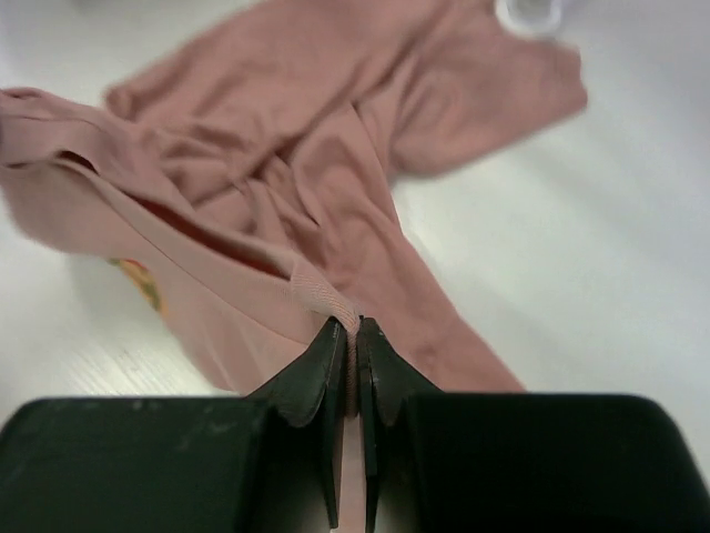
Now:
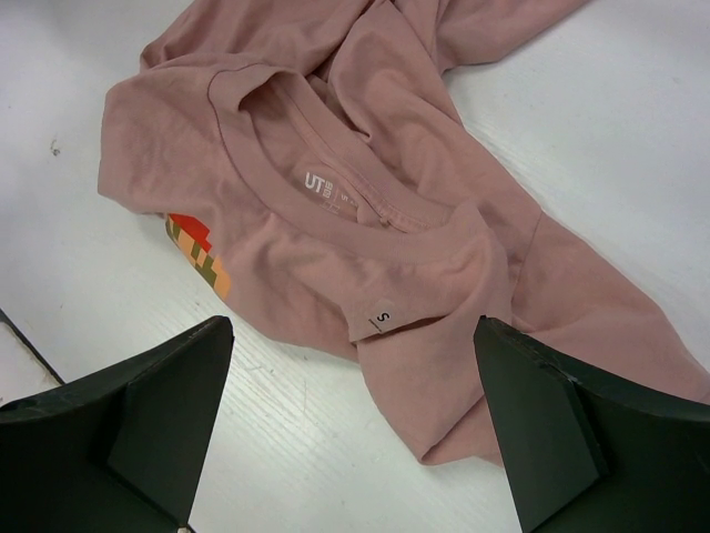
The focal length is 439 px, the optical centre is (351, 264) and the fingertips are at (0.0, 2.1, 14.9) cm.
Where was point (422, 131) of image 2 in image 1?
[365, 227]
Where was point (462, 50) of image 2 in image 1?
[407, 164]
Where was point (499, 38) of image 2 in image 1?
[438, 160]
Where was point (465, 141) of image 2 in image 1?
[401, 244]
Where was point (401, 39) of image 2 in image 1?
[359, 146]
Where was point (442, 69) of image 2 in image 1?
[389, 177]
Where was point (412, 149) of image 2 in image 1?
[355, 240]
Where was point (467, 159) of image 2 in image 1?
[401, 259]
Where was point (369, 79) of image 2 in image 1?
[326, 173]
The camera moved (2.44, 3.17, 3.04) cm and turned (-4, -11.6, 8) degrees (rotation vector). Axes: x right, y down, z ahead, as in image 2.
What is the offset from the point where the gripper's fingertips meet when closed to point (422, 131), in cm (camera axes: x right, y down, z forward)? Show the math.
Match in image 1: (365, 227)
Lens distortion: small
With the camera's turn undone = (365, 227) rotated by (4, 11.6, -8) degrees = (448, 186)
Parallax in y = 186 - 131 = 55 px
Pixels from centre = 186 - 264 = -78 px
Depth = (focal length · move down - pixels from centre · move ahead) / parallax = (439 · 3.17 - (-78) · 3.04) / 55 = (1391.63 - (-237.12)) / 55 = 1628.75 / 55 = 29.6 cm
Right of the camera = (x - centre x) · depth / focal length = (422 - 351) · 29.6 / 439 = 4.8 cm
Down from the camera = (y - centre y) · depth / focal length = (131 - 264) · 29.6 / 439 = -9.0 cm
From the fingertips = (right, down, depth) - fingertips = (4.8, -9.0, 29.6) - (0.0, 2.1, 14.9) = (4.8, -11.1, 14.7) cm
Would closing now pinch that exact spot? no
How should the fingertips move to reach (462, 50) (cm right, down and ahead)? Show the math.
Match in image 1: (407, 164)
Lens distortion: small
With the camera's turn undone = (407, 164) rotated by (4, 11.6, -8) degrees = (485, 112)
Parallax in y = 112 - 50 = 62 px
Pixels from centre = 112 - 264 = -152 px
Depth = (focal length · move down - pixels from centre · move ahead) / parallax = (439 · 3.17 - (-152) · 3.04) / 62 = (1391.63 - (-462.08)) / 62 = 1853.71 / 62 = 29.9 cm
Right of the camera ≈ 7.6 cm
Down from the camera ≈ -14.7 cm
From the fingertips = (right, down, depth) - fingertips = (7.6, -14.7, 29.9) - (0.0, 2.1, 14.9) = (7.6, -16.8, 15.0) cm
Would closing now pinch that exact spot? no
